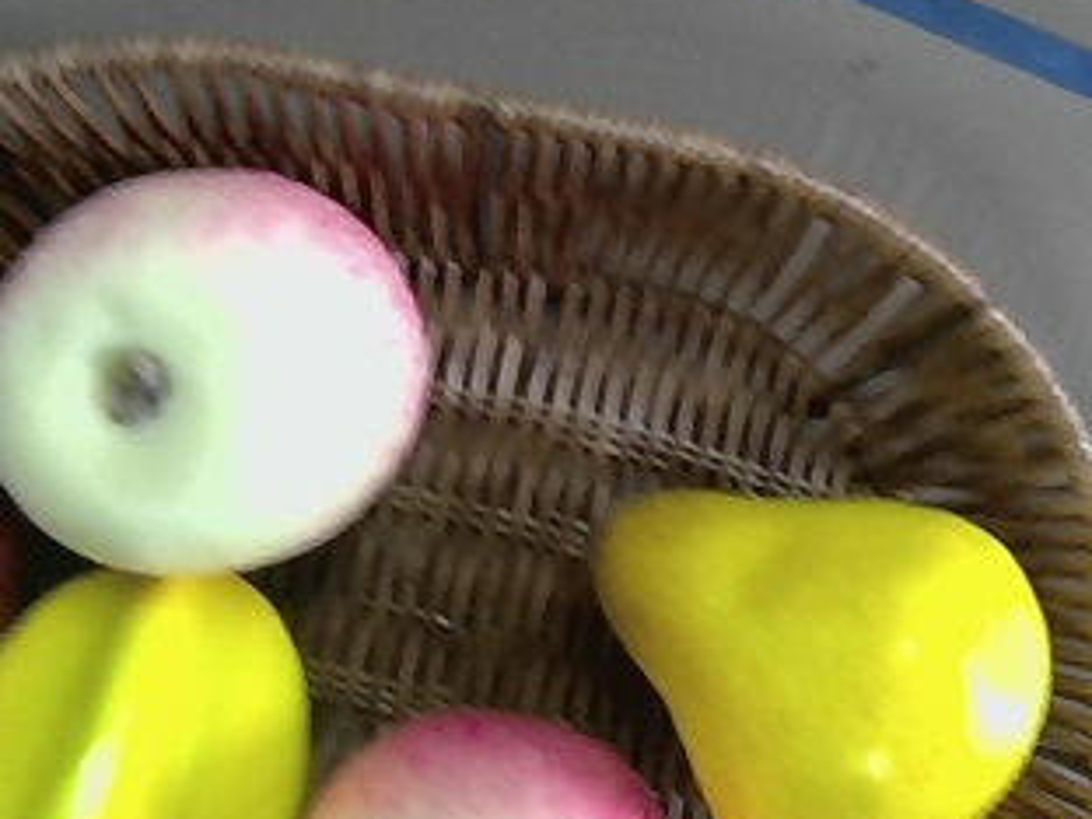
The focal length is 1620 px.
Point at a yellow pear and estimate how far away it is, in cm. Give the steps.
Pixel: (848, 652)
Endpoints: (680, 737), (1012, 556)
Apparent size = √((1012 - 680)² + (737 - 556)²) = 378 px
True size ≈ 6.9 cm
Depth = focal length × true size / apparent size = 1620 × 6.9 / 378 = 29.6 cm
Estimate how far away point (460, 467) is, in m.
0.341
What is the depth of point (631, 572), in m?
0.302
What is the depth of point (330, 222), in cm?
28.7
